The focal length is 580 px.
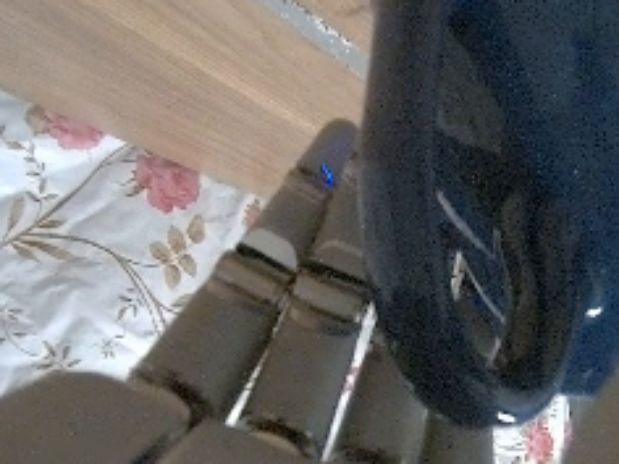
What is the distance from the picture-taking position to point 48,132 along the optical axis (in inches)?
19.08

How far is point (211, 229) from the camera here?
0.563 m

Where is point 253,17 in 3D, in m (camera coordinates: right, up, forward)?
(-0.025, 0.100, 0.331)

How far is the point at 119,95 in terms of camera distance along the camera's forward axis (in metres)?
0.443

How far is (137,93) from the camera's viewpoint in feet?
1.427

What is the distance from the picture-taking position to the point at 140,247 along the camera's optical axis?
1.695 ft

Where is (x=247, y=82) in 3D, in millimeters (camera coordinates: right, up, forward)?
(-34, 83, 395)

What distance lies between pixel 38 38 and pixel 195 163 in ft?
0.565

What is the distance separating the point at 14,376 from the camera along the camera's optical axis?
44.1 centimetres

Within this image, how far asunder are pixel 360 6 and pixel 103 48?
166mm

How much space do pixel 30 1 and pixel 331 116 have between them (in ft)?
0.571

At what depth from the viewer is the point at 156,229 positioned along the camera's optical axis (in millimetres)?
528

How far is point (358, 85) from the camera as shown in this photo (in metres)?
0.373

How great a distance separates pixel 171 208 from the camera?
542mm

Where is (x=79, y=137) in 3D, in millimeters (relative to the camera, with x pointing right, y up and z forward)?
(-168, 61, 500)
